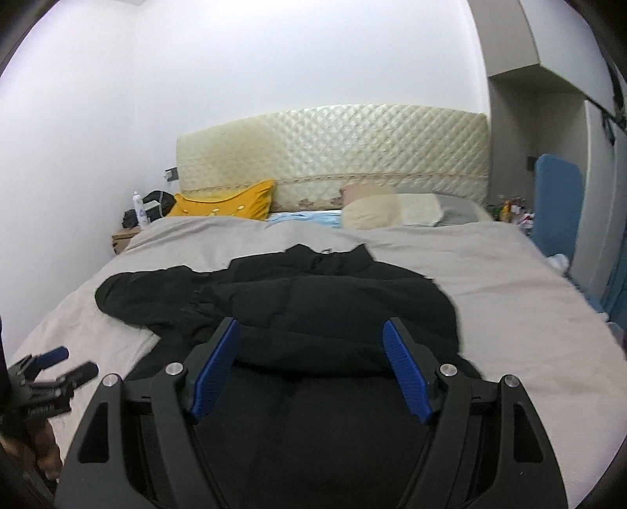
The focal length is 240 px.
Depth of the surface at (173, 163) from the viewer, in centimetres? 129.9 cm, roughly.
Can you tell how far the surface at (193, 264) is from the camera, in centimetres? Somewhere near 69.9 cm.
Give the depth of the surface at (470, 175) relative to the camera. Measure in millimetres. Close to 931 mm.
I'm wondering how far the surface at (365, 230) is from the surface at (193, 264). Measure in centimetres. approx 56.6 cm
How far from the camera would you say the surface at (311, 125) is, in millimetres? It's 1015 mm away.
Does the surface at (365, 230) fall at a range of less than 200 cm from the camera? Yes.
